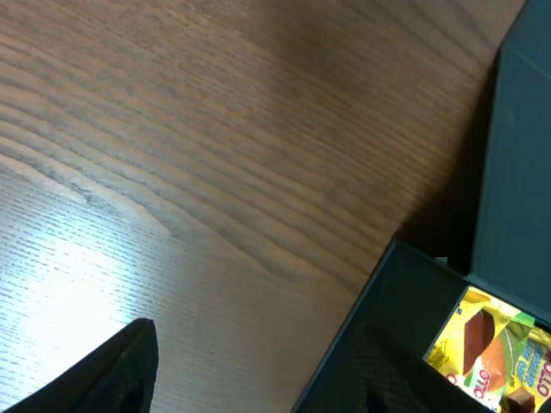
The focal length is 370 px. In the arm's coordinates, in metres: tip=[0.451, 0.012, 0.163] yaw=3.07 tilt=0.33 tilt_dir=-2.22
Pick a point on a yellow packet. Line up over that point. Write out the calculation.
Yellow packet: at (550, 359)
Where the gripper would land: (206, 211)
Error right in the image ≈ 0.271 m
Error up in the image ≈ -0.122 m
Image right, in the arm's axes = (cos(yaw), sin(yaw)) = (cos(3.07), sin(3.07)) = (-0.997, 0.072)
Image up, in the arm's axes = (-sin(yaw), cos(yaw)) = (-0.072, -0.997)
Move = error right × image right + error up × image up = 0.271 × (-0.997, 0.072) + (-0.122) × (-0.072, -0.997) = (-0.261, 0.141) m
Goal = tip + move = (0.451, 0.012) + (-0.261, 0.141) = (0.190, 0.153) m
Distance to move = √((-0.261)² + 0.141²) = 0.297 m
Already lined up (within 0.02 m)? 0.297 ≥ 0.02, so no
